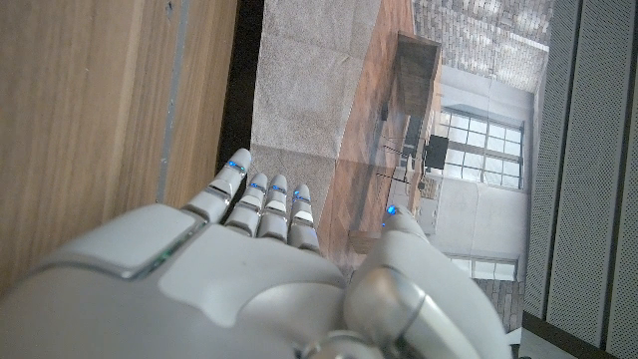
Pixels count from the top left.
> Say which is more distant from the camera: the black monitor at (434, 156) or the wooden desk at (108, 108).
the black monitor
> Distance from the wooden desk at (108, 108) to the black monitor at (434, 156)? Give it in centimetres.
61.0 cm
